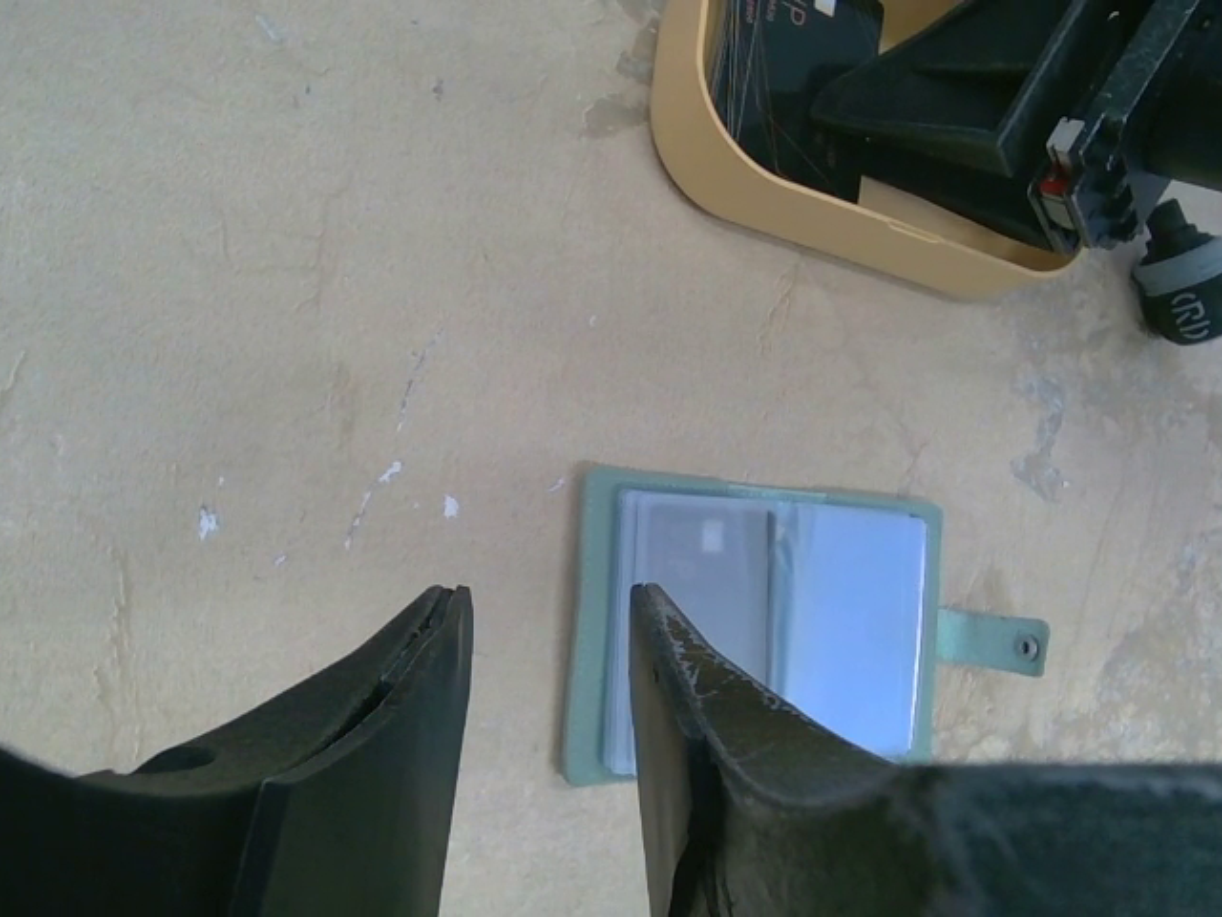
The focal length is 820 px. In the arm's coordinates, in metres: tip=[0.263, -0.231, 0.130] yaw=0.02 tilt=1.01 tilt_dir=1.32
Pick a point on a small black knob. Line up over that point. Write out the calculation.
Small black knob: at (1194, 295)
Spot straight below the gripper: (413, 589)
Offset right in the image ≈ 0.349 m
Offset up in the image ≈ 0.133 m
Image right, in the arm's axes = (cos(yaw), sin(yaw)) = (cos(0.02), sin(0.02)) = (1.000, 0.020)
Image up, in the arm's axes = (-sin(yaw), cos(yaw)) = (-0.020, 1.000)
Move = offset right × image right + offset up × image up = 0.349 × (1.000, 0.020) + 0.133 × (-0.020, 1.000) = (0.346, 0.140) m
Goal = tip + move = (0.263, -0.231) + (0.346, 0.140) = (0.609, -0.091) m
Length of the move = √(0.346² + 0.140²) = 0.373 m
Lined up before the move (within 0.02 m)? 0.373 ≥ 0.02, so no
